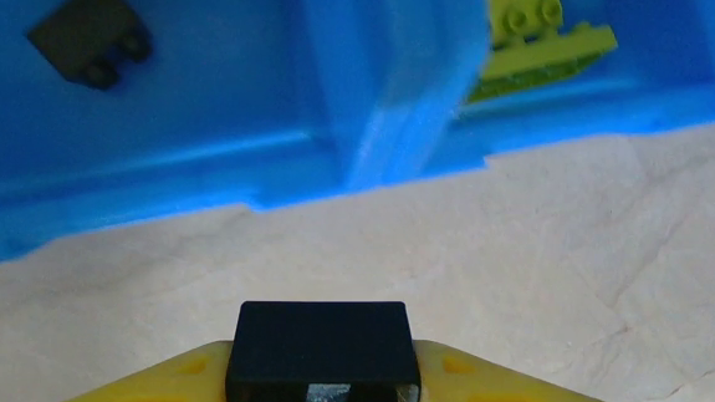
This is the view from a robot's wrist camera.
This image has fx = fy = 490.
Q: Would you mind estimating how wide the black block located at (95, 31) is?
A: 3.1 centimeters.
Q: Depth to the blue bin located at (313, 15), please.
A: 16.3 centimeters.
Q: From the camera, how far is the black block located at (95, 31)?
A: 16.0 centimeters.
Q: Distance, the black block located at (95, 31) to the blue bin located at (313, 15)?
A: 7.2 centimeters.
